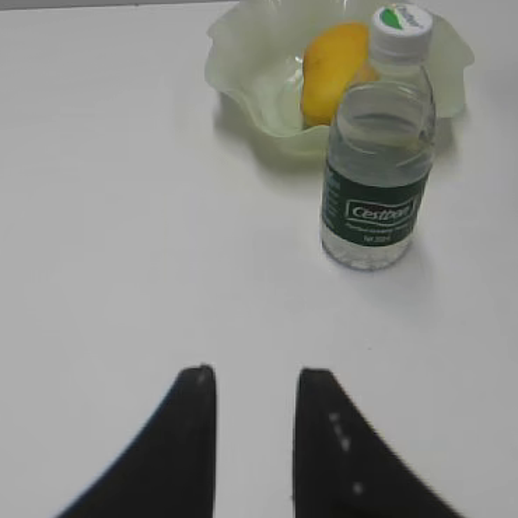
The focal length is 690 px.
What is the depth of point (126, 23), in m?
0.673
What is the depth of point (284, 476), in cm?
36.4
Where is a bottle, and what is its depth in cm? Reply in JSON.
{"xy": [384, 123], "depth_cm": 38.1}
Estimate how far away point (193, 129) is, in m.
0.563
